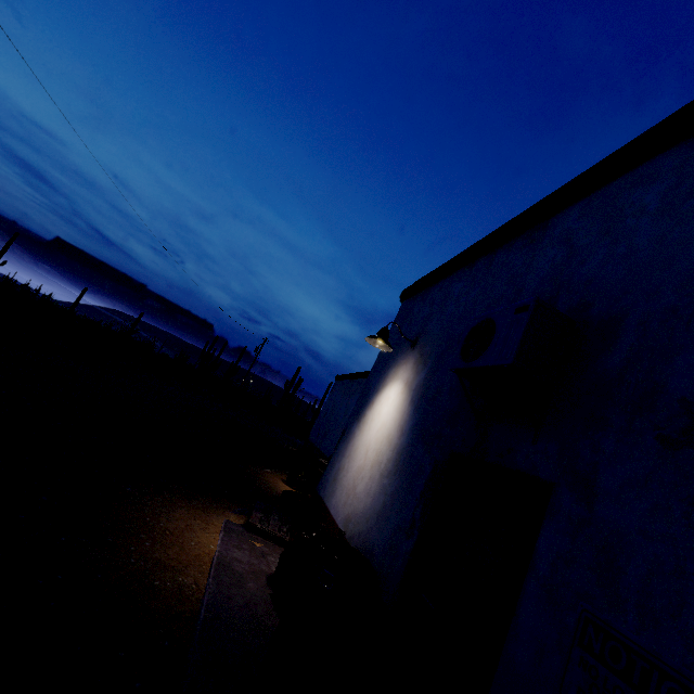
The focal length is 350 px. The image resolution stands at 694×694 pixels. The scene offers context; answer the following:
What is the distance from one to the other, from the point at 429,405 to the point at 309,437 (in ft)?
45.1

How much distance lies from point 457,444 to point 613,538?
59.4 inches

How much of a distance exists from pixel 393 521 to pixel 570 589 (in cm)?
196

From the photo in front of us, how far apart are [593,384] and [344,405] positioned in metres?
12.1

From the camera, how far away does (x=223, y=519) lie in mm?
5176

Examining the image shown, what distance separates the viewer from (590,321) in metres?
2.44

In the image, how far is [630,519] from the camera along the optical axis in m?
1.64

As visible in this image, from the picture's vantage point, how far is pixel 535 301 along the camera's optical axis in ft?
7.93

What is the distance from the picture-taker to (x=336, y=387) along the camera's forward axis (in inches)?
663

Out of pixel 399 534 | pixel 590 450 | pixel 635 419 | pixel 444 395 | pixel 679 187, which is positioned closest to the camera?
pixel 635 419

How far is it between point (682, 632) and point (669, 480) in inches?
22.6

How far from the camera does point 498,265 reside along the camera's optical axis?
4129 millimetres

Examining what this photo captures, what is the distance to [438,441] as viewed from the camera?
344cm

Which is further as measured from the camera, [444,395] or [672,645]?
[444,395]

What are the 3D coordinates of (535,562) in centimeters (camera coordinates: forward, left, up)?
(196, -106, -121)

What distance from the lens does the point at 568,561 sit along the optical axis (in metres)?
1.80

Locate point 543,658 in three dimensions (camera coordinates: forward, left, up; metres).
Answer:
(1.68, -0.95, -1.51)

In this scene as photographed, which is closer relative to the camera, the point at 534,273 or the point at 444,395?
the point at 534,273

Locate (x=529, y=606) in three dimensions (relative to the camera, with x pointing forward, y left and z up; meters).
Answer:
(1.86, -0.98, -1.39)

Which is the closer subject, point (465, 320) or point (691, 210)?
point (691, 210)

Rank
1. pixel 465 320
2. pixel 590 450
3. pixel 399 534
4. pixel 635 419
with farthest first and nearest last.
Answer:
pixel 465 320
pixel 399 534
pixel 590 450
pixel 635 419

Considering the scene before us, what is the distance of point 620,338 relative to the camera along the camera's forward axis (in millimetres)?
2154

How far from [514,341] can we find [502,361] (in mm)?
163
